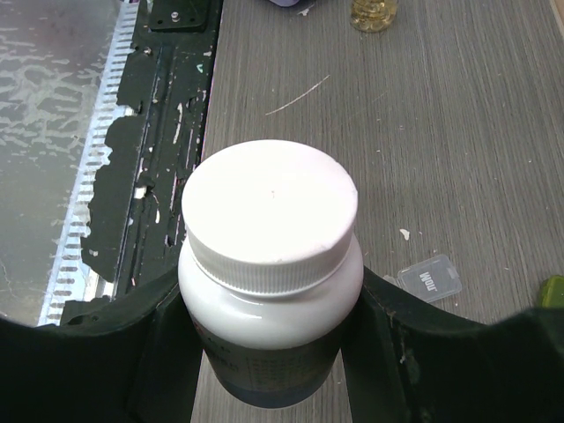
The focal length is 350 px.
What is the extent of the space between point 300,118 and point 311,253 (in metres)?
0.29

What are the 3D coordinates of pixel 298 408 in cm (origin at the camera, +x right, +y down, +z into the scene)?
(1.6, 14.6, 26.0)

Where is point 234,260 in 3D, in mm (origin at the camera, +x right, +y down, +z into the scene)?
(-9, 9, 71)

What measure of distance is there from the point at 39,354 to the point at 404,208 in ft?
0.97

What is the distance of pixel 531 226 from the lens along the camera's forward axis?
0.932ft

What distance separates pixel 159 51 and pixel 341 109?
0.22 metres

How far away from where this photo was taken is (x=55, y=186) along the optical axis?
1.147 feet

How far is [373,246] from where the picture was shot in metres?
0.29

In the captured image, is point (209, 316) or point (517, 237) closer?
point (209, 316)

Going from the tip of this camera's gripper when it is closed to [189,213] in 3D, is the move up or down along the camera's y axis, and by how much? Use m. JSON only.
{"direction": "up", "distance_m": 0.018}

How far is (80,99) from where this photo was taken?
0.39 meters

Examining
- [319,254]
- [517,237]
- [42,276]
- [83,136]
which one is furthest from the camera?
[83,136]

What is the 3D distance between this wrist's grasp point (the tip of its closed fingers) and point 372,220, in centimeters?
17.6

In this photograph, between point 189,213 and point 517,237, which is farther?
point 517,237

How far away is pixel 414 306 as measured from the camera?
84 mm

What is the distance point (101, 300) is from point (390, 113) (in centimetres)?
32.0

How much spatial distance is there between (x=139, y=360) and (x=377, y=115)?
32.1cm

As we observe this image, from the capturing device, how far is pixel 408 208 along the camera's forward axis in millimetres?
302

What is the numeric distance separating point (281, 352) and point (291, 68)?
0.34 meters

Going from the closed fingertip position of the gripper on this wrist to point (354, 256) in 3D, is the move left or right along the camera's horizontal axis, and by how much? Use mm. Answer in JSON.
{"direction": "right", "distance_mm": 23}

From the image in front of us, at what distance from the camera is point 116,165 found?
35.0 centimetres

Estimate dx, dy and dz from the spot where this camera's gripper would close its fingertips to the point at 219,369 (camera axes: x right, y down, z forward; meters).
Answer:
(-0.016, 0.032, -0.037)

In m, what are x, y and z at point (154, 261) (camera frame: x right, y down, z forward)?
(-0.111, 0.041, 0.313)

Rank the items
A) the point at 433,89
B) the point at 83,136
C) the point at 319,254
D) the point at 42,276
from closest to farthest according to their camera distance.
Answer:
the point at 319,254 < the point at 42,276 < the point at 433,89 < the point at 83,136

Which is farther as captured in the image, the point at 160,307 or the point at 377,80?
the point at 377,80

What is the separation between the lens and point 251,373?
100 millimetres

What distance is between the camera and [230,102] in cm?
36.4
